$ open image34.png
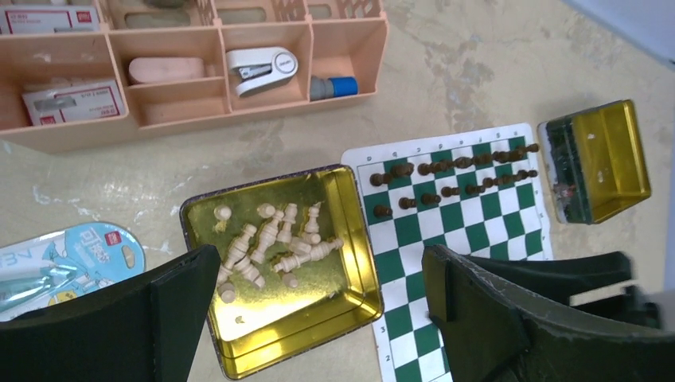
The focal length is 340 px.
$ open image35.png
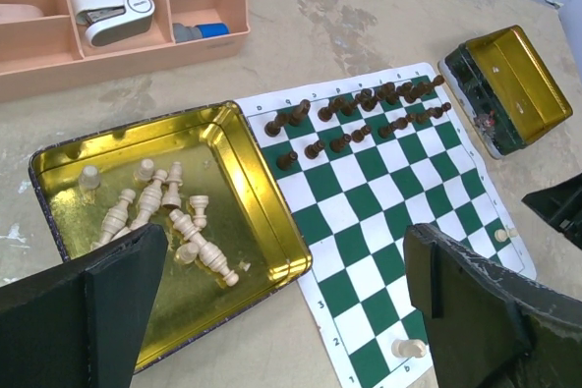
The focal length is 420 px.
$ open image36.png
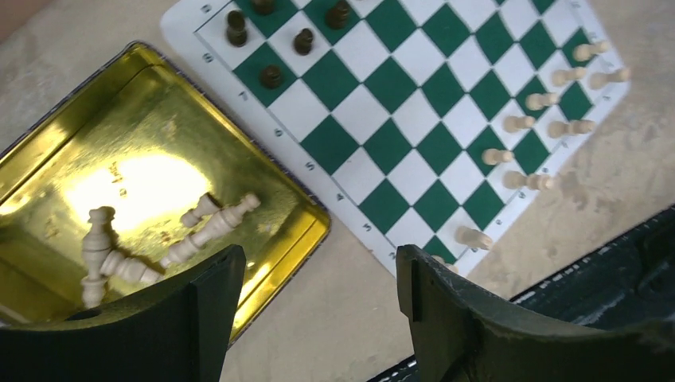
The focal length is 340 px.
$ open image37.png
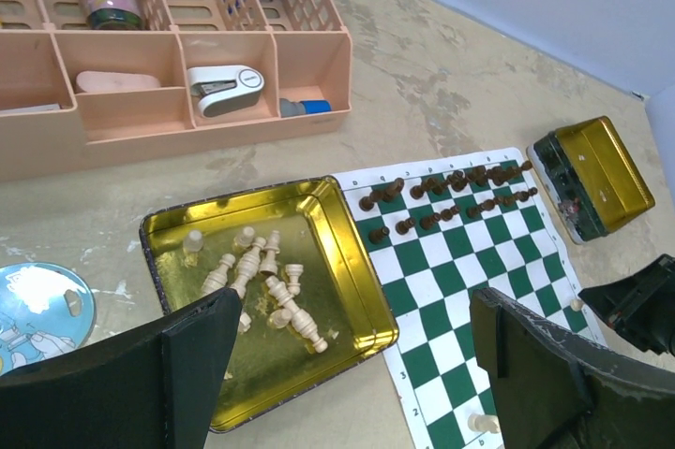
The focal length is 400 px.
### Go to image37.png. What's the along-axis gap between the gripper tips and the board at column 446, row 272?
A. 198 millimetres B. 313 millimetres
A

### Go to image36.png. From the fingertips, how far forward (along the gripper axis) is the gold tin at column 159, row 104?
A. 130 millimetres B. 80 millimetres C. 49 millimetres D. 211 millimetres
A

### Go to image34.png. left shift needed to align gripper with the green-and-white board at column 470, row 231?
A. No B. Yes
A

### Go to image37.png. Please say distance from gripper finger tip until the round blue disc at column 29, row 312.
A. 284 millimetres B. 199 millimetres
A

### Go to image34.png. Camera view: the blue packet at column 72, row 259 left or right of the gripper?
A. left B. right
A

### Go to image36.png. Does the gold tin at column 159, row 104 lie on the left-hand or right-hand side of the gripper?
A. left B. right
A

